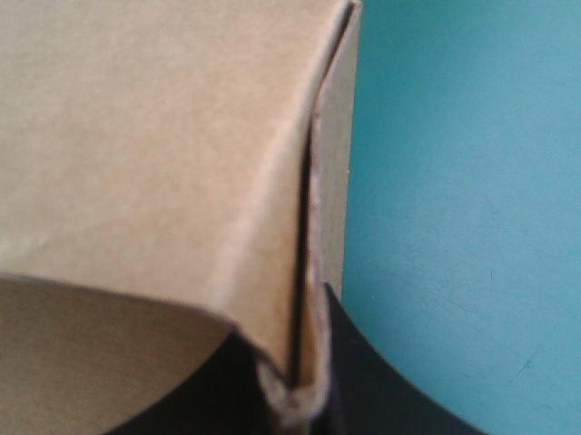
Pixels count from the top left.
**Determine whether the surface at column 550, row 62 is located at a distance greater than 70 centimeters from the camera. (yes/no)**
No.

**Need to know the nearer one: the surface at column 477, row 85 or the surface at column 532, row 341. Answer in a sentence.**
The surface at column 477, row 85 and the surface at column 532, row 341 differ in depth, and the closer of them is the surface at column 532, row 341.

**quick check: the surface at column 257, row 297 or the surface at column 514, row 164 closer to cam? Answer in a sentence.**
Between the surface at column 257, row 297 and the surface at column 514, row 164, the one closer to the camera is the surface at column 257, row 297.

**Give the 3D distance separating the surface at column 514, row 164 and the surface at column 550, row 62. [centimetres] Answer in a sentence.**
Between the surface at column 514, row 164 and the surface at column 550, row 62, the distance is 8.5 centimeters.

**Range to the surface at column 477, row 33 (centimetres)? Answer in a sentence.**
The camera is separated from the surface at column 477, row 33 by 35.7 centimeters.

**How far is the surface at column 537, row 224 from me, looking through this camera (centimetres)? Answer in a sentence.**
The picture puts the surface at column 537, row 224 at a depth of 29.9 centimeters.

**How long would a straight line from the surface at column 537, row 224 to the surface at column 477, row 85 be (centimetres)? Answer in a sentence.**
The real-world distance between the surface at column 537, row 224 and the surface at column 477, row 85 is approximately 11.4 centimeters.

